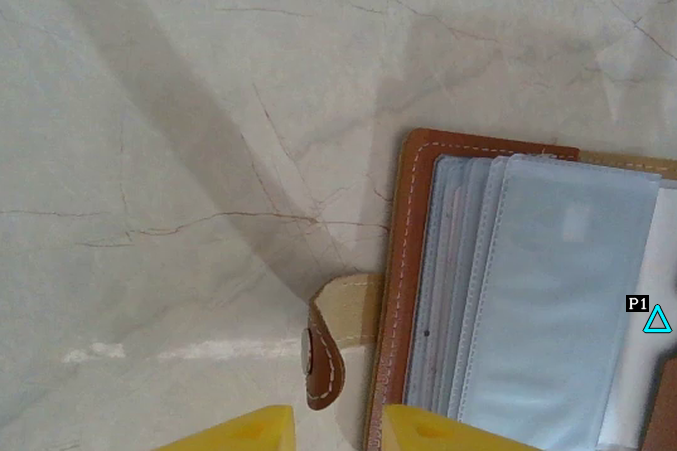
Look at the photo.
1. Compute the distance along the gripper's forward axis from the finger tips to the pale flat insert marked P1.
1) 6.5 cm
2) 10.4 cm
1) 6.5 cm
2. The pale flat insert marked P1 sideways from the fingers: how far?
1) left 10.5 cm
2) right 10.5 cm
2) right 10.5 cm
